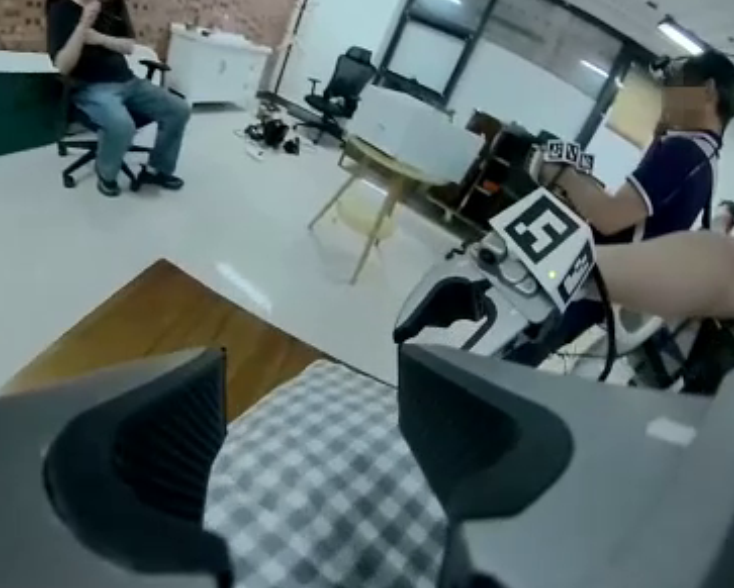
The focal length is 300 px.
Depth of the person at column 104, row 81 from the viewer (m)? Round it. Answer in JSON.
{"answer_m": 1.0}

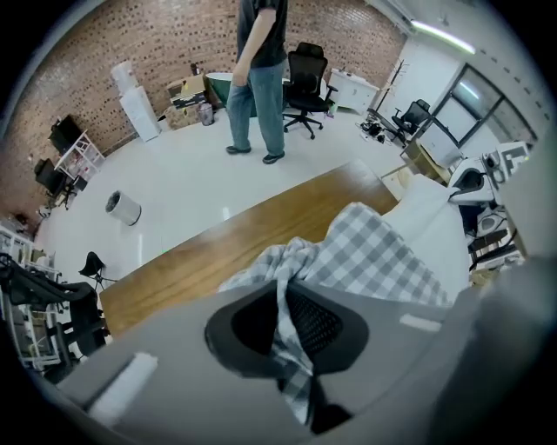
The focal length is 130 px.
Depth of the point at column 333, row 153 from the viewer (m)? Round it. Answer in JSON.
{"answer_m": 1.7}

